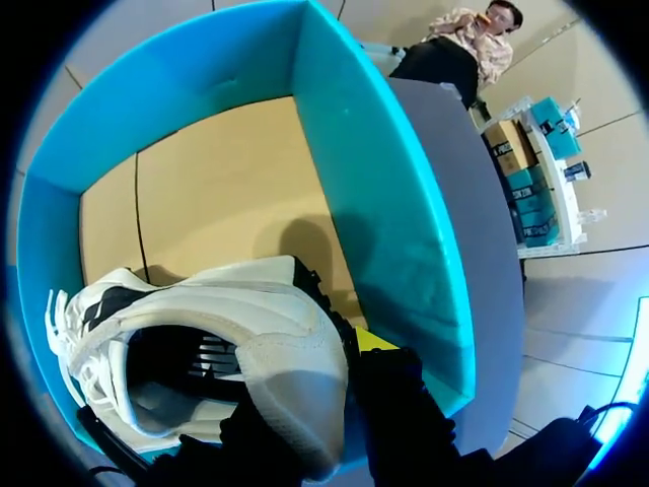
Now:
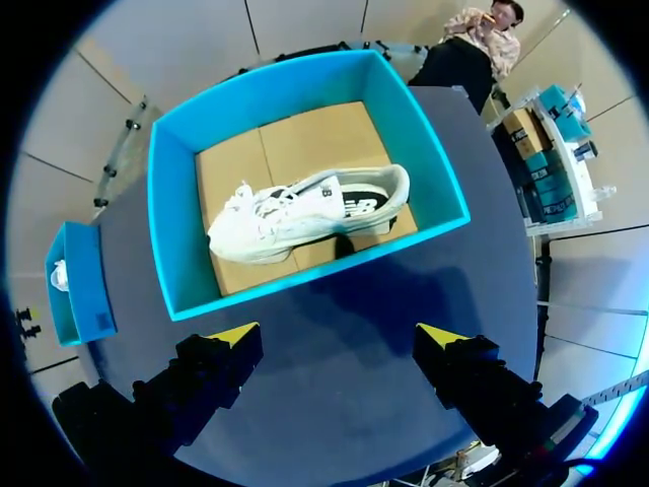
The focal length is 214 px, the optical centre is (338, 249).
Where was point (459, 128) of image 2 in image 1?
[451, 141]
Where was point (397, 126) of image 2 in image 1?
[339, 139]
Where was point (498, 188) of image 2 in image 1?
[498, 234]
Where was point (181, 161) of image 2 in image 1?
[56, 217]
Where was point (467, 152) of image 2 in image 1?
[462, 181]
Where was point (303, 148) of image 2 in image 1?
[183, 187]
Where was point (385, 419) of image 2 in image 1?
out of view
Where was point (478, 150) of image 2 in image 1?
[475, 177]
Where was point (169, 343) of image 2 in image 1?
out of view
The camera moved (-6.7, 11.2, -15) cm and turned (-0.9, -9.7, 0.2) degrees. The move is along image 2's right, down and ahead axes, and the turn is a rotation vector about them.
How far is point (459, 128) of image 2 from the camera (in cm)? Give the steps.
Same point in image 1: (451, 141)
Lens distortion: too large to triangulate
Depth ≈ 37.9 cm
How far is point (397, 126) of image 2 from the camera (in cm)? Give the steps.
Same point in image 1: (339, 139)
Lens distortion: too large to triangulate
Depth ≈ 28.3 cm
